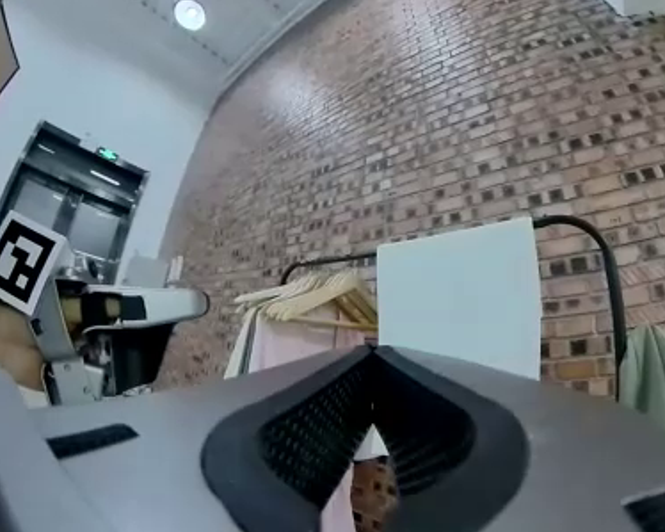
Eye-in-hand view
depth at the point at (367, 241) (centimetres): 121.7
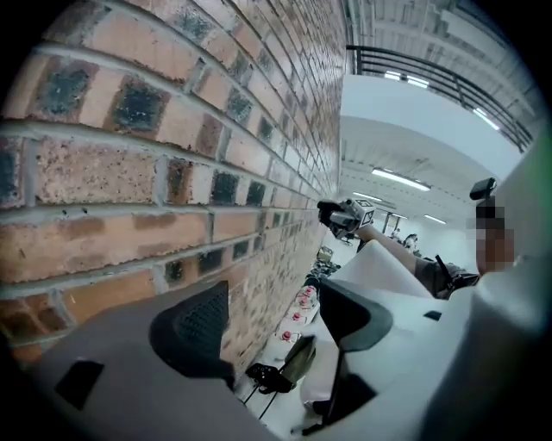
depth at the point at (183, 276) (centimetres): 15.3
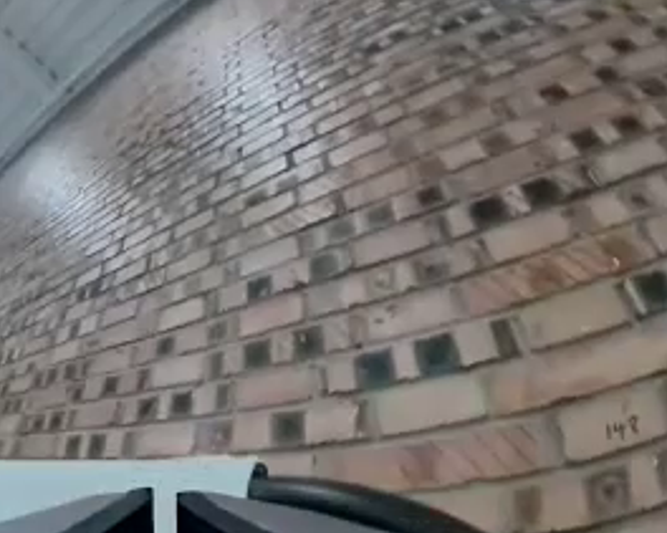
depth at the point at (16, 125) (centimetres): 389.0
